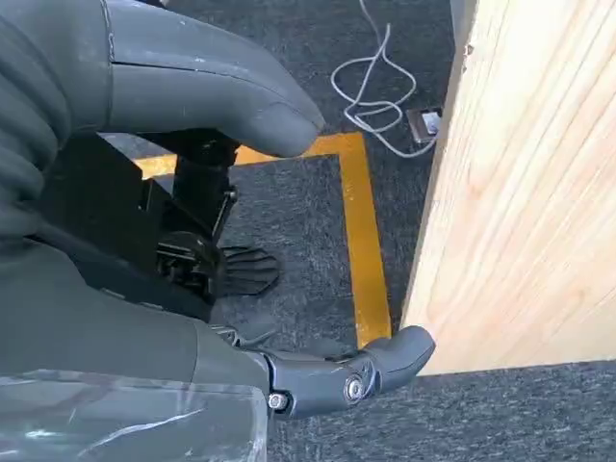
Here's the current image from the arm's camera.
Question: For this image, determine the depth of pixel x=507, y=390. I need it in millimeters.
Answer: 734 mm

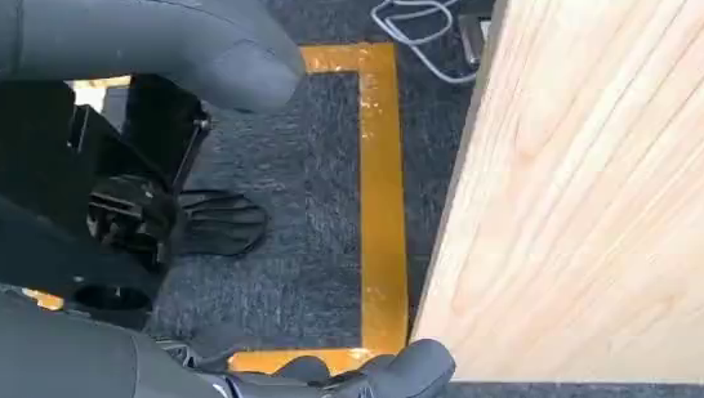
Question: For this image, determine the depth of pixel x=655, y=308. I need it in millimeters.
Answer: 517 mm

